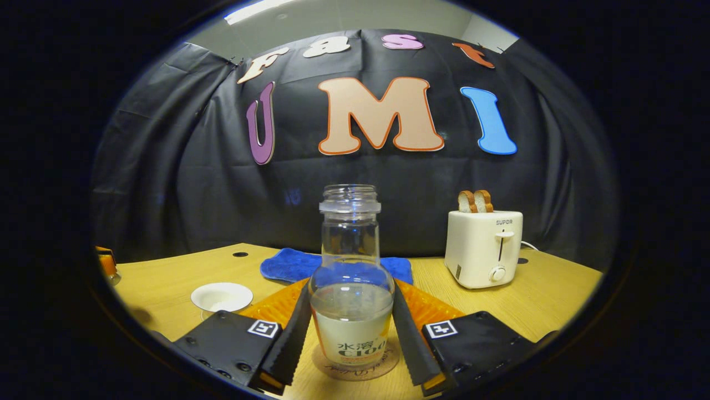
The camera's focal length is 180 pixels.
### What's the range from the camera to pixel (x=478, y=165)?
Around 42.2 cm.

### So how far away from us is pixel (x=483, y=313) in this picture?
Around 6.1 cm.

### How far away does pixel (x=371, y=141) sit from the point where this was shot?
Around 47.1 cm.

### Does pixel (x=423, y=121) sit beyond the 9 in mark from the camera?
Yep.

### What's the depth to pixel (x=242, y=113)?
Around 54.6 cm.

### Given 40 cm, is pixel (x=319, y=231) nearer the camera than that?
Nope.

